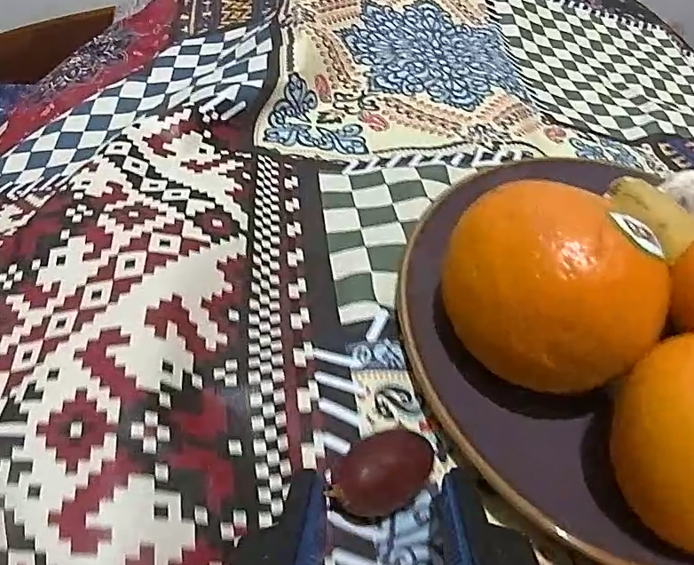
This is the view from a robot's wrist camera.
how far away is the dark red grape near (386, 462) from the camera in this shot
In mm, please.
122
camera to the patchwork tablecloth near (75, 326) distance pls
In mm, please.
142
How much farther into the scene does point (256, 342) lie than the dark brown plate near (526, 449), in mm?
25
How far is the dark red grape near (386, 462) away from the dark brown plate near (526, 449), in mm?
40
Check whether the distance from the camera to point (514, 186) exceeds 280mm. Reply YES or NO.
NO
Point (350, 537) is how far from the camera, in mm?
118
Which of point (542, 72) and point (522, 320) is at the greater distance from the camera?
point (542, 72)
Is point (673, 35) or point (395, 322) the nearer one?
point (395, 322)
